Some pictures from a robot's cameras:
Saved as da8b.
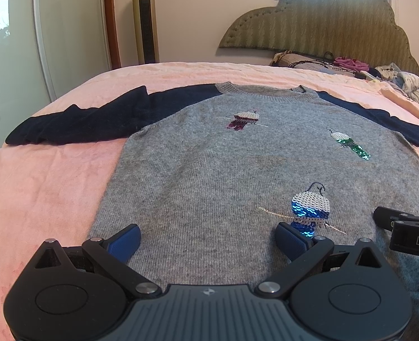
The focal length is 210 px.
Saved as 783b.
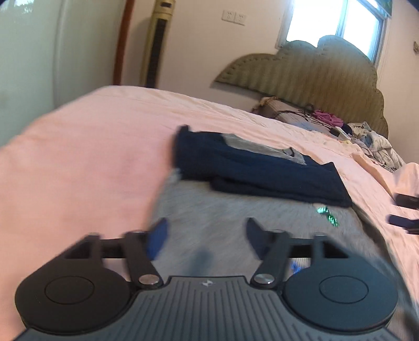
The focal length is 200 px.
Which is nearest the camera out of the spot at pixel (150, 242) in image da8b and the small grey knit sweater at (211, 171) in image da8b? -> the spot at pixel (150, 242) in image da8b
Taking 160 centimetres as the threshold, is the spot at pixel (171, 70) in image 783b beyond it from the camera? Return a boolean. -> false
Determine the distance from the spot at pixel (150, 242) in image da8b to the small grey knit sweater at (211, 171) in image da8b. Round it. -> around 8 centimetres
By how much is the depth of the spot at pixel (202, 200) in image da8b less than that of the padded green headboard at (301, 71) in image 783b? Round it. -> 105 centimetres
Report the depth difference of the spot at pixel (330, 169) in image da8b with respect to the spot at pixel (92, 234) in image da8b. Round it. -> around 6 centimetres
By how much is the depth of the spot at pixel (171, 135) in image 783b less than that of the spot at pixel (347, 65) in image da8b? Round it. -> 65 centimetres
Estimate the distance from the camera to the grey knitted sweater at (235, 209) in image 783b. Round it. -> around 25 centimetres
